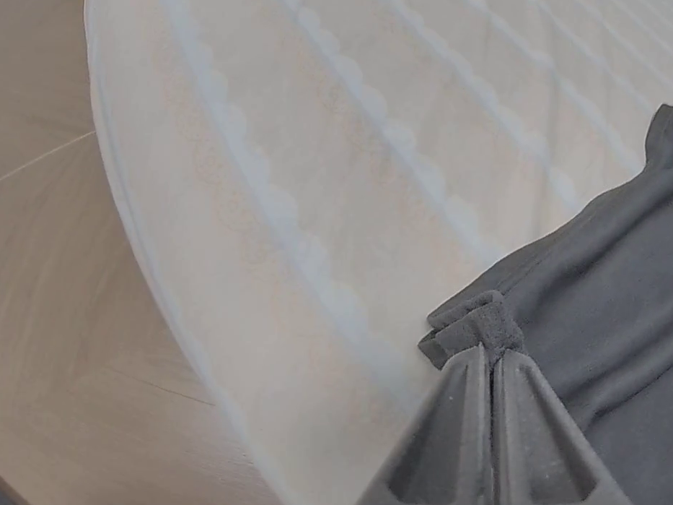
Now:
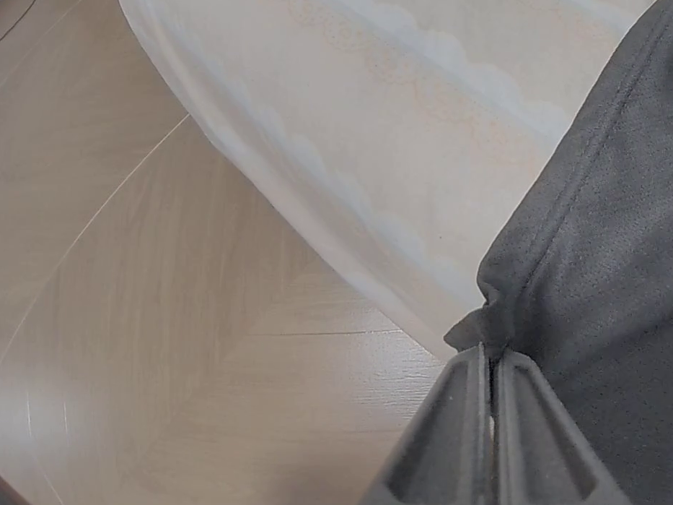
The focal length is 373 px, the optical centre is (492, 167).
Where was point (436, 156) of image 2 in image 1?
[273, 360]
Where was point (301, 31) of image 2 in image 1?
[197, 183]
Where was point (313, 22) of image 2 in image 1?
[209, 178]
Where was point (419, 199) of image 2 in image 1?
[251, 391]
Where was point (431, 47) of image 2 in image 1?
[302, 250]
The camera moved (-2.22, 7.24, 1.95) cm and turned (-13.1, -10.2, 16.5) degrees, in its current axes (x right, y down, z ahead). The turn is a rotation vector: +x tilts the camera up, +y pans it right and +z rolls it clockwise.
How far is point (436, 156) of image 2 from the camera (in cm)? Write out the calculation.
Same point in image 1: (273, 360)
Lens distortion: too large to triangulate
Depth by eye ≈ 14.5 cm
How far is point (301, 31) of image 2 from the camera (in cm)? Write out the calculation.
Same point in image 1: (197, 183)
Lens distortion: too large to triangulate
Depth by eye ≈ 16.2 cm
